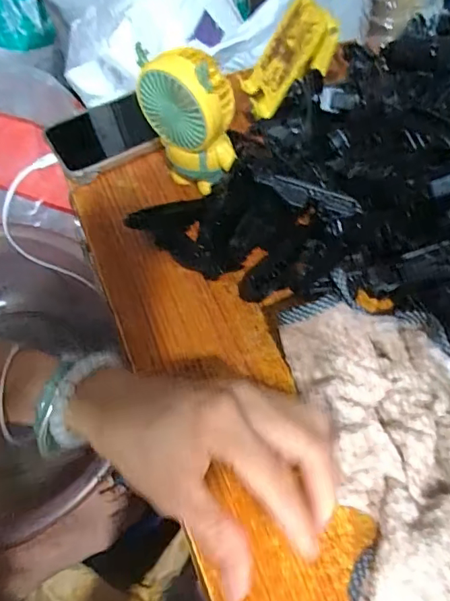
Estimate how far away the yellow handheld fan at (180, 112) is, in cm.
36.9
